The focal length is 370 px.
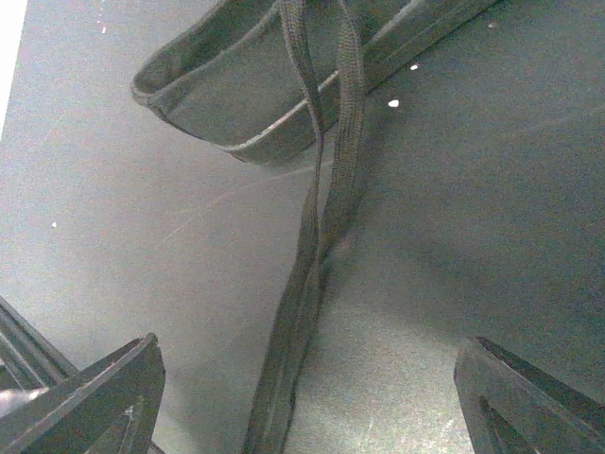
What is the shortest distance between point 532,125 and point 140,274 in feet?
0.844

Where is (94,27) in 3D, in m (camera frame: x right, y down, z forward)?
(-0.210, -0.206, 0.375)

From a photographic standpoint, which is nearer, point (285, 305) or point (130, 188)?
point (285, 305)

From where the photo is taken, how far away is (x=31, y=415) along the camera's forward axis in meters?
0.060

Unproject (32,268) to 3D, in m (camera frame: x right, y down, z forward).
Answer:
(-0.292, 0.044, 0.402)

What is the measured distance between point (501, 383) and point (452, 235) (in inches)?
3.24

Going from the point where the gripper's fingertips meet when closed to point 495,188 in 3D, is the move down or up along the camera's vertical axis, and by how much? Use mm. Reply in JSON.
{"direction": "up", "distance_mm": 48}

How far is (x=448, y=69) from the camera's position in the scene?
15.5 centimetres

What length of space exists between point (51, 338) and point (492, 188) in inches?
15.66

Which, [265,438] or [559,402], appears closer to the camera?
[559,402]

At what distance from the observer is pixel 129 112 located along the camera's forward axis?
0.312m

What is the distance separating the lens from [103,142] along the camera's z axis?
0.333 m

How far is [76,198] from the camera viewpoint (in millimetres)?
356

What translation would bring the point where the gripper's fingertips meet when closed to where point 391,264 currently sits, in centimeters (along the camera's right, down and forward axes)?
(3.7, -1.8, 6.5)

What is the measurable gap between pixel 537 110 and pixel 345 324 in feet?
0.378

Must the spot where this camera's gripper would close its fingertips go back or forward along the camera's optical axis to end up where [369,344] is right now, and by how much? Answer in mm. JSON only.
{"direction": "forward", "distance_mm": 67}

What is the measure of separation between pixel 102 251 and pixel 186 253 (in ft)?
0.377

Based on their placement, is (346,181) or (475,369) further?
(346,181)

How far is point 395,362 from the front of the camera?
15.5 centimetres

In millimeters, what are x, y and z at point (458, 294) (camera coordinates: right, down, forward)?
(62, 26, 143)

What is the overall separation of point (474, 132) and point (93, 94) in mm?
356

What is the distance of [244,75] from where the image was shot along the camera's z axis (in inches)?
6.24

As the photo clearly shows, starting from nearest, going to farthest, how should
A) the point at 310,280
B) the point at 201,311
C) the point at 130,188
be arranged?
the point at 310,280 < the point at 201,311 < the point at 130,188

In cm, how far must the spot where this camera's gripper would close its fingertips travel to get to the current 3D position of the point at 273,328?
10.2

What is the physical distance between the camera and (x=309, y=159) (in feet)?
0.634

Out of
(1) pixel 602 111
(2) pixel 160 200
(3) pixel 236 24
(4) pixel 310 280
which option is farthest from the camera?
(2) pixel 160 200

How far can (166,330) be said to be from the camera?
0.248 m
